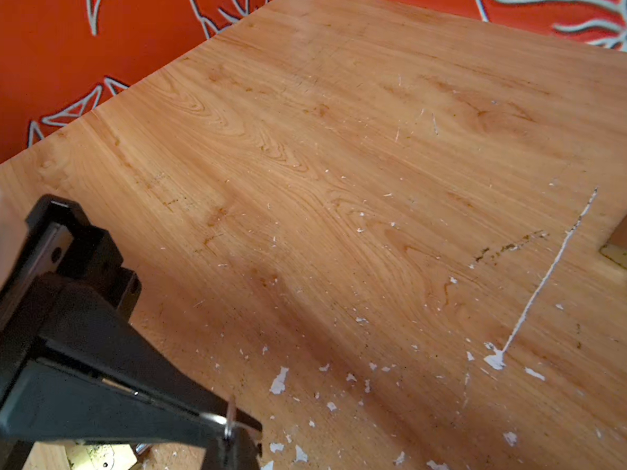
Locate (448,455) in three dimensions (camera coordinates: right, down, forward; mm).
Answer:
(75, 122, 232)

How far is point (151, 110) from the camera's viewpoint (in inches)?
18.72

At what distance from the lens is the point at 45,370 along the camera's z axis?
0.09m

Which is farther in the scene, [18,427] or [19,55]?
[19,55]

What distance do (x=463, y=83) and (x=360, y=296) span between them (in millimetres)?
286

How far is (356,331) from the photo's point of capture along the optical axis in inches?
10.91

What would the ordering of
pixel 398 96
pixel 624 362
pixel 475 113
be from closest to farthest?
pixel 624 362
pixel 475 113
pixel 398 96

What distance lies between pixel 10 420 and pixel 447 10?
66.3 centimetres

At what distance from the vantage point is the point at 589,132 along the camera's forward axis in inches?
15.40

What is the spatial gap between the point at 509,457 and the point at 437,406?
0.130 ft

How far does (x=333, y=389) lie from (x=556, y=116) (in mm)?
331

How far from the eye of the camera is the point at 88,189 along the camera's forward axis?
1.263ft

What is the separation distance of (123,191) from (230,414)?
1.131ft

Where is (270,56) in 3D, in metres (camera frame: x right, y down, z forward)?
(-0.068, -0.246, 0.531)

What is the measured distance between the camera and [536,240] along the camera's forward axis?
32.3 centimetres

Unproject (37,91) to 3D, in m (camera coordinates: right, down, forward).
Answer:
(-0.419, -0.208, 0.468)

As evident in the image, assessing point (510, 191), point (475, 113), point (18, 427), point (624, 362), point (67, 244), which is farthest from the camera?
point (475, 113)

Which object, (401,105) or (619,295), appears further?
(401,105)

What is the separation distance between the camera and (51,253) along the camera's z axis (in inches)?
4.47

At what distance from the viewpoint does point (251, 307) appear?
28.9 cm

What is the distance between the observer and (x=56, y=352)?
0.10 meters

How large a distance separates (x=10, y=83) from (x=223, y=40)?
0.33 meters
